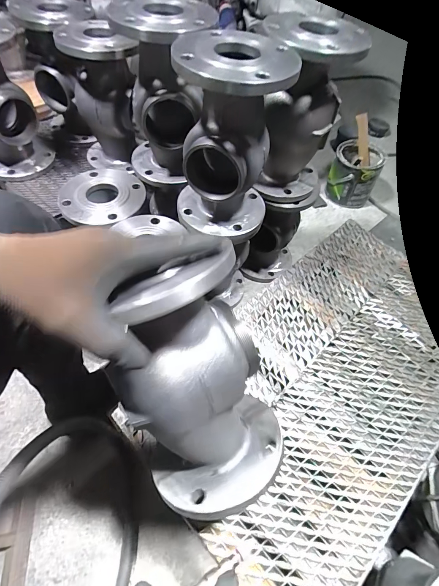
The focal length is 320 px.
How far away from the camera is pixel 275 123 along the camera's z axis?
0.625 metres

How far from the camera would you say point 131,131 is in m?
0.772

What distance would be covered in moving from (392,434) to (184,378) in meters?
0.411

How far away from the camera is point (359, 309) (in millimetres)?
655

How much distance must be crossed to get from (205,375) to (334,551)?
333mm

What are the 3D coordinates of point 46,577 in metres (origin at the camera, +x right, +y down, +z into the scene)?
(-0.291, 0.478, 0.533)

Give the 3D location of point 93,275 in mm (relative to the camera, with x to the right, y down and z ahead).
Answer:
(-87, -12, 220)

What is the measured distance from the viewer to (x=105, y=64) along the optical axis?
0.646 meters

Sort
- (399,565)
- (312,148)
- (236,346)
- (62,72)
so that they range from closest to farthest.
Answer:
(236,346) → (399,565) → (312,148) → (62,72)

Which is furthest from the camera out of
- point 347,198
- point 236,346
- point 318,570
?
point 347,198

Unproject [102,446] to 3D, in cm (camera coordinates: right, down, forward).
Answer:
(-23.6, 30.9, 64.1)

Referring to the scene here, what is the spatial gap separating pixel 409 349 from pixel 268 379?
0.288 metres

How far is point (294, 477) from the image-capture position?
0.470 metres

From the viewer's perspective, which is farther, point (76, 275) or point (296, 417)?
point (296, 417)

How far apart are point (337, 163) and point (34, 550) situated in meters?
1.242

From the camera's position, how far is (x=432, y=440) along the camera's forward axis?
0.512 meters

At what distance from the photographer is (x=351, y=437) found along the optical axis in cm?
51.0

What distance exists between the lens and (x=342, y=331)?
2.020 ft

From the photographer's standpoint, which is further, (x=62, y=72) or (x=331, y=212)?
(x=331, y=212)

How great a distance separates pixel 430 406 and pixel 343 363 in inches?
6.07

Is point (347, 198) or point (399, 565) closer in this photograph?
point (399, 565)

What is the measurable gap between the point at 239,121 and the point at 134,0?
0.339m

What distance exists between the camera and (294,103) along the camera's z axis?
0.570 metres
